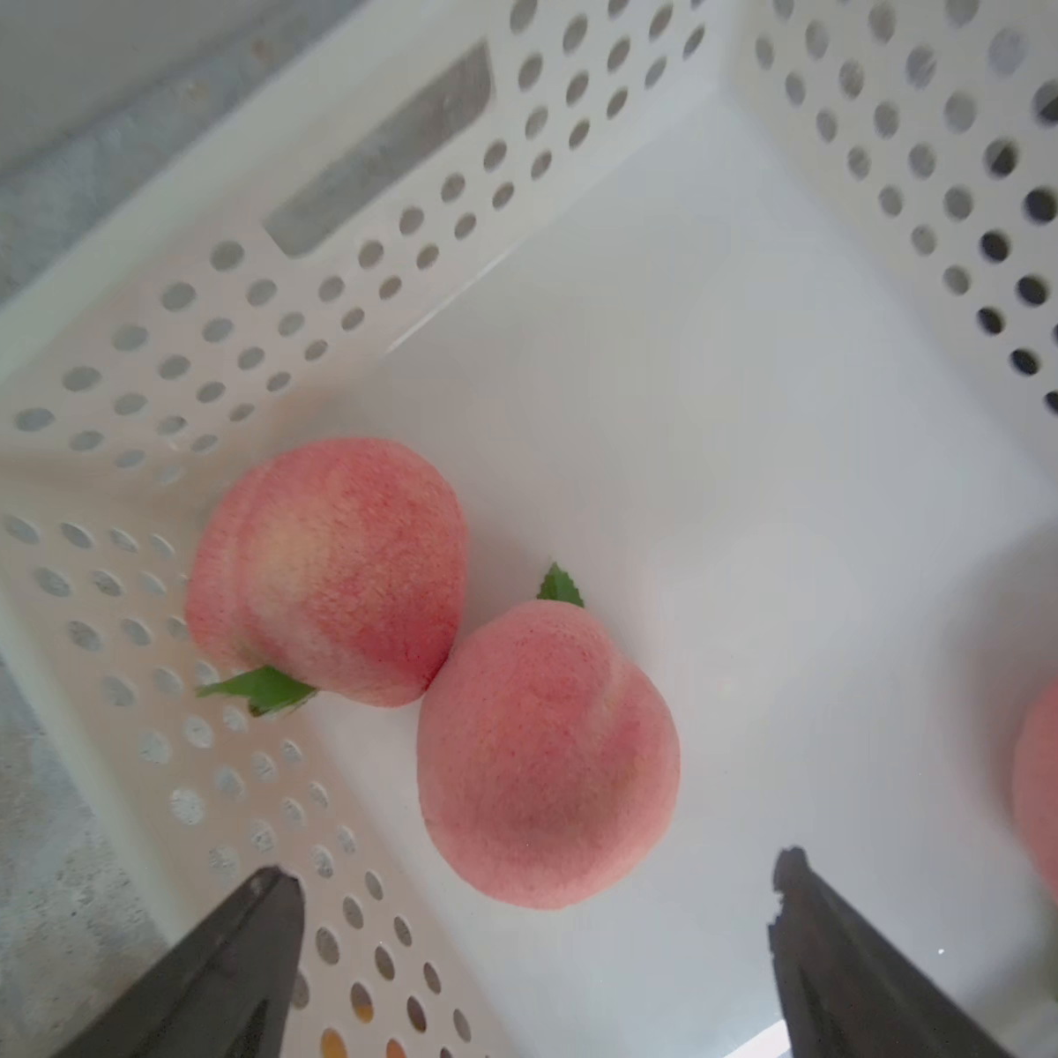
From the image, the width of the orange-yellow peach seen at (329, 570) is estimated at 6.2 centimeters.
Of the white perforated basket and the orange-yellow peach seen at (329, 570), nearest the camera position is the orange-yellow peach.
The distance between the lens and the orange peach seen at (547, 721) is 12.6 centimeters.
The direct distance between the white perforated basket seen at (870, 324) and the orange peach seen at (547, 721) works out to 15.2 centimeters.
